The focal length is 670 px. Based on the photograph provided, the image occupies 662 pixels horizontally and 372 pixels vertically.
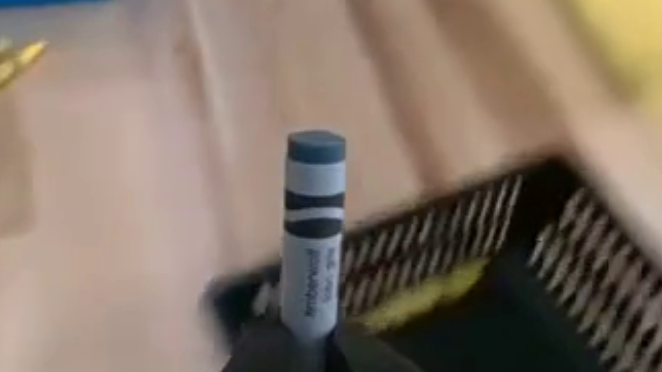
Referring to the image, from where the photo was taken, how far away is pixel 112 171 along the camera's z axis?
318 millimetres

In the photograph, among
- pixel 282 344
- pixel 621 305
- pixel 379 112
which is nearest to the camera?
pixel 282 344

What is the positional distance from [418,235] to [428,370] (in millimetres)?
58

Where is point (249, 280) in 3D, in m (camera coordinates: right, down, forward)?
(-0.029, 0.033, 0.230)

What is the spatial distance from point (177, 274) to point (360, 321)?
0.08 meters

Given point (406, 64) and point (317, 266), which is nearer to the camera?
point (317, 266)

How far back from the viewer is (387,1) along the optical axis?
0.40 m

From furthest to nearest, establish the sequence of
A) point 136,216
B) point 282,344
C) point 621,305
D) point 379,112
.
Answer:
point 379,112, point 136,216, point 621,305, point 282,344

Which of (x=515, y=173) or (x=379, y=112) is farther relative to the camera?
(x=379, y=112)

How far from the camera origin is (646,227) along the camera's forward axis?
1.040 ft

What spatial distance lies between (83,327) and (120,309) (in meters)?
0.02

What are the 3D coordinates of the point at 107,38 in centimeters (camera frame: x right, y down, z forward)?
(-12.6, -8.3, 36.9)

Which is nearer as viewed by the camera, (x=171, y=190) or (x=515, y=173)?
(x=515, y=173)

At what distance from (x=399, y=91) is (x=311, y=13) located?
0.07 meters

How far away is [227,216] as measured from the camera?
1.010 feet

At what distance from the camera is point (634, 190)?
0.33m

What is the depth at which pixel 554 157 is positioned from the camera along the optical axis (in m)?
0.27

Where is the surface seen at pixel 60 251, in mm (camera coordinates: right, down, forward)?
(-123, 30, 292)

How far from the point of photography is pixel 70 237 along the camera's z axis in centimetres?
29.6

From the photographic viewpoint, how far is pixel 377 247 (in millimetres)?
245

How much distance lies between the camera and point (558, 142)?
343 millimetres

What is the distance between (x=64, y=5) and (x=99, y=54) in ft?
0.16

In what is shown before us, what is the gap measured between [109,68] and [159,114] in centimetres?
4.4
